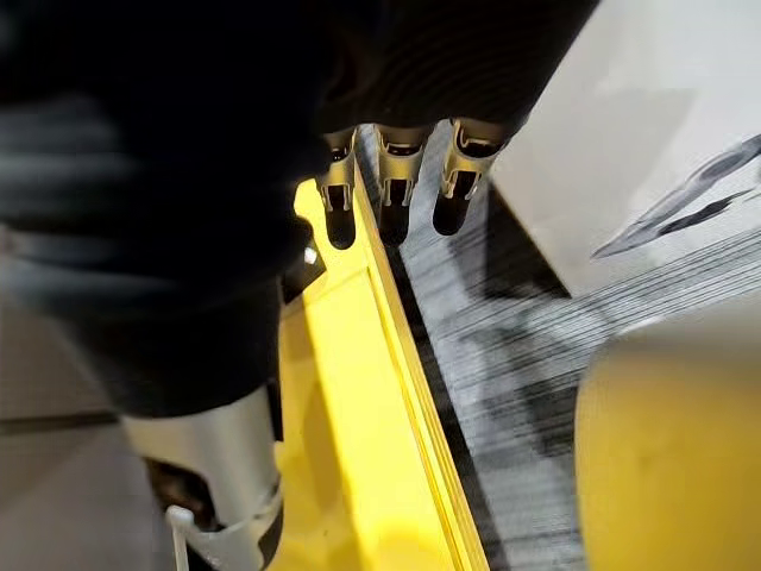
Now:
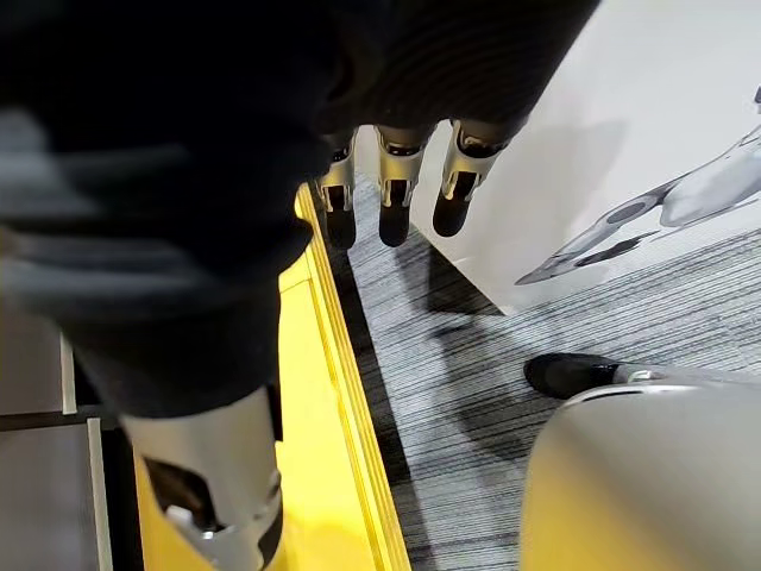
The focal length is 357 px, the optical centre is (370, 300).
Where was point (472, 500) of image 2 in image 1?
[543, 493]
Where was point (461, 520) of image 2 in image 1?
[533, 513]
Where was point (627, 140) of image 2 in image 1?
[735, 75]
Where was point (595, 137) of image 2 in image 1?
[703, 71]
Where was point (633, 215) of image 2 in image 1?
[728, 170]
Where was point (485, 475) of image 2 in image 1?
[557, 466]
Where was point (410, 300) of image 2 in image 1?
[466, 288]
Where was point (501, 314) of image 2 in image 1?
[567, 296]
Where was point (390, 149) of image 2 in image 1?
on the gripper
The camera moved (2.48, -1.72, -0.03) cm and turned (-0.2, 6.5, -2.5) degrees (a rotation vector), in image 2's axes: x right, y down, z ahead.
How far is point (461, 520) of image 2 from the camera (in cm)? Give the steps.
Match in image 1: (533, 513)
Lens distortion: small
With the camera's turn undone = (533, 513) rotated by (0.2, -6.5, 2.5) degrees = (477, 508)
Parallax in x = 477 − 461 = 16 px
Pixels from centre = 477 − 370 = 107 px
Depth = (focal length × move right − pixels from centre × move ahead) ÷ parallax = (357 × 2.48 − 107 × (-0.03)) ÷ 16 = (885.36 − (-3.21)) ÷ 16 = 888.57 ÷ 16 = 55.5 cm
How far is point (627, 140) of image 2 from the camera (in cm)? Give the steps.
Match in image 1: (735, 75)
Lens distortion: too large to triangulate
Estimated depth ≈ 16.8 cm
